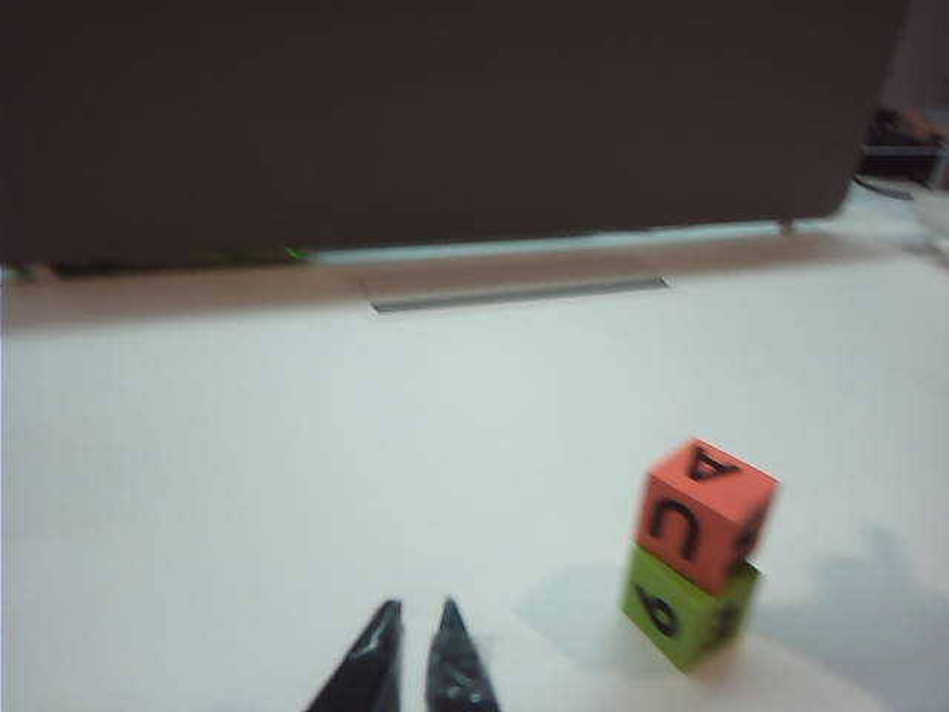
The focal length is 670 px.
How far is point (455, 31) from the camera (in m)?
0.688
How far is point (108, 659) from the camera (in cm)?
34.5
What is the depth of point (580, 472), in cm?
50.5
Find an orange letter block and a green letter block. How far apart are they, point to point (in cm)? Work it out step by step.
Orange letter block: at (706, 505), depth ≈ 33.8 cm
Green letter block: at (684, 619), depth ≈ 35.8 cm
Gap across the image ≈ 6.5 cm
Depth gap = 35.8 − 33.8 = 2.0 cm
Straight-line distance = √(gap across the image² + depth gap²) = √(6.5² + 2.0²) = 6.8 cm
